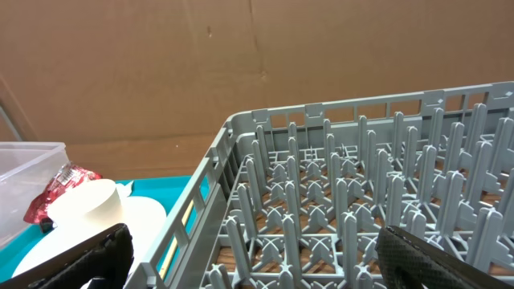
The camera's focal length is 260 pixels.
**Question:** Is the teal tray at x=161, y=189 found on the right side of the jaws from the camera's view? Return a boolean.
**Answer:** false

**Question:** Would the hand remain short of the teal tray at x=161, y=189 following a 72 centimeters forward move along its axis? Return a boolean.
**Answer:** false

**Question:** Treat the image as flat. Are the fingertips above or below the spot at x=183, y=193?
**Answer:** below

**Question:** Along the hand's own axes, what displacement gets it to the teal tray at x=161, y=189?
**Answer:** 17.1 centimeters left, 20.1 centimeters down and 32.3 centimeters forward

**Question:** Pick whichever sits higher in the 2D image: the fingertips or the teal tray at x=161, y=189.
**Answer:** the teal tray at x=161, y=189

